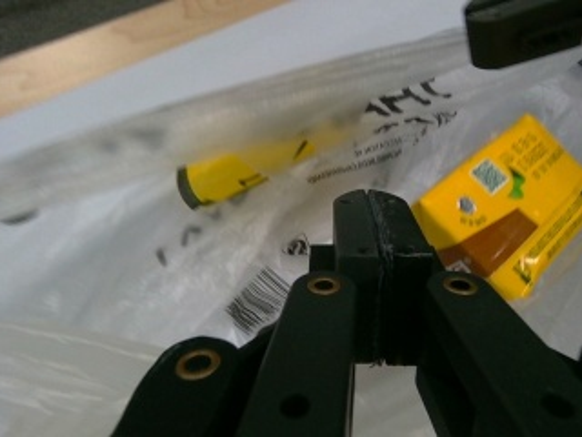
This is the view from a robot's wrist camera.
### I need to know if point 559,44 is closer than 29 cm to the camera.
Yes.

### I need to know if point 290,162 is closer than 12 cm to the camera.
No.

### I need to know if point 319,177 is closer than 30 cm to the camera.
Yes.

